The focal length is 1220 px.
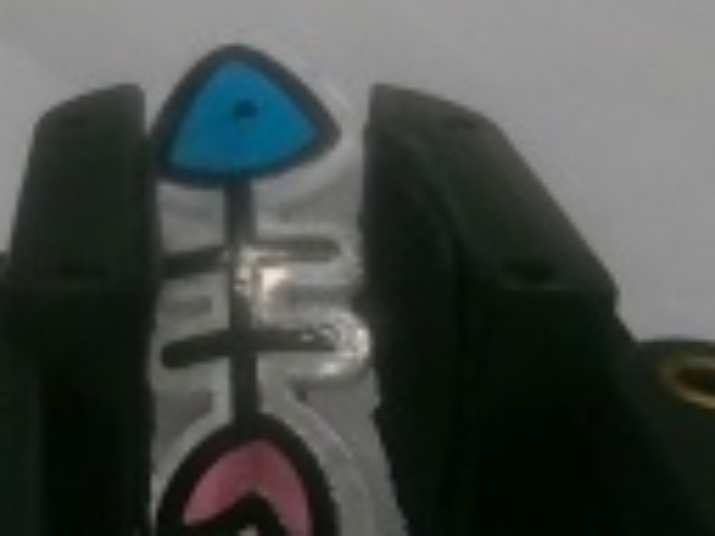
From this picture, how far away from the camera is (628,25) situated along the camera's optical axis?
0.15 m

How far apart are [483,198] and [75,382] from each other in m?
0.03

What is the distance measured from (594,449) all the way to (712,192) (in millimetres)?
75

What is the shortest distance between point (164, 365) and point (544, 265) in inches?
1.03

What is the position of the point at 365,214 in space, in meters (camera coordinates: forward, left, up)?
(0.093, 0.000, 0.004)

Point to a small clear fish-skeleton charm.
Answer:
(248, 326)

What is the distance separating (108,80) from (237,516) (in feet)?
0.24

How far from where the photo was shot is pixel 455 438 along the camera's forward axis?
0.08m

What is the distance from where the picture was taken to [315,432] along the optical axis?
0.08 meters

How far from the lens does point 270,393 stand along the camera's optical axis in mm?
84

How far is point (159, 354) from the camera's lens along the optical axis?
0.08 m

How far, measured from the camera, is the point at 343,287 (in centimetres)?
9.1

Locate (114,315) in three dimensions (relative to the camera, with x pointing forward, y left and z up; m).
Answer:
(0.073, 0.015, -0.003)

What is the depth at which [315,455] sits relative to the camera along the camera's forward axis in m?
0.08

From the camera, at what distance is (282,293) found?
0.09 m
